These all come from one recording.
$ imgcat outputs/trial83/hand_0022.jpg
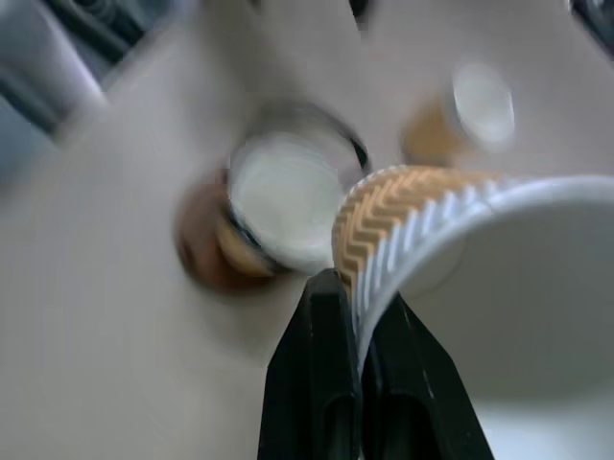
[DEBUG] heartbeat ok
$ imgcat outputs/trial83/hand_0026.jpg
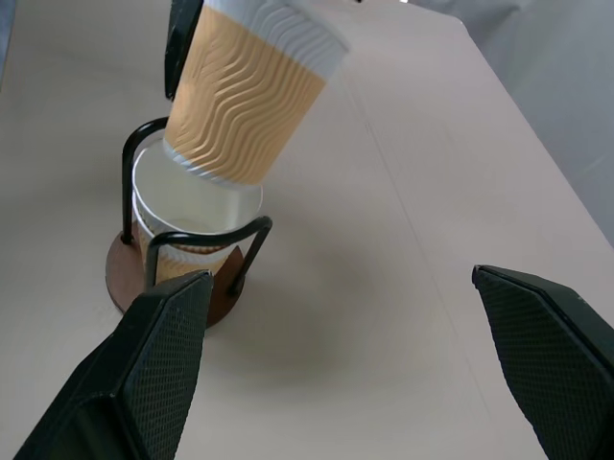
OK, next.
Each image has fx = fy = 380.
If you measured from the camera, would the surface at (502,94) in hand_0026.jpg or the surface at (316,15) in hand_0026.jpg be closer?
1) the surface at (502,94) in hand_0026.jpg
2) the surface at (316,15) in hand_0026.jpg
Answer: 2)
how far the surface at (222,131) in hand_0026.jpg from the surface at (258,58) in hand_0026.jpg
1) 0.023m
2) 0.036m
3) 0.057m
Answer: 2)
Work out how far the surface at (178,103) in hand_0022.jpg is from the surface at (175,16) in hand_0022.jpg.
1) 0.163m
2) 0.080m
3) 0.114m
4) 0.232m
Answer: 2)
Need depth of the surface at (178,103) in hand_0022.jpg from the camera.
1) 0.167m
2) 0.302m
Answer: 2)
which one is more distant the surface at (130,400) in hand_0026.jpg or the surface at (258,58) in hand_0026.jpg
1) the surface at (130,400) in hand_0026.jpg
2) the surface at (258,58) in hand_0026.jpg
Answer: 2)
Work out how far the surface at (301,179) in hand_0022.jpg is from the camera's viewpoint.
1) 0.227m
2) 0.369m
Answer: 1)
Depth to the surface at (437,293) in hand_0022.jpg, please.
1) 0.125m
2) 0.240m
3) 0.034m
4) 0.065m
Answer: 1)
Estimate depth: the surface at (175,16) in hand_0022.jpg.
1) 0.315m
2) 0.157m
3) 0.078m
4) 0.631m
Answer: 1)
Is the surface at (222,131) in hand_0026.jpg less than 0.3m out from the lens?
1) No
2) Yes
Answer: 2)
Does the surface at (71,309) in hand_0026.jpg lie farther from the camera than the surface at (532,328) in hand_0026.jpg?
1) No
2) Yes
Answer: 2)
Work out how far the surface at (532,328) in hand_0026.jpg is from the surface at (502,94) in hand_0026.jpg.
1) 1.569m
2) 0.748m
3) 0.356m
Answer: 2)
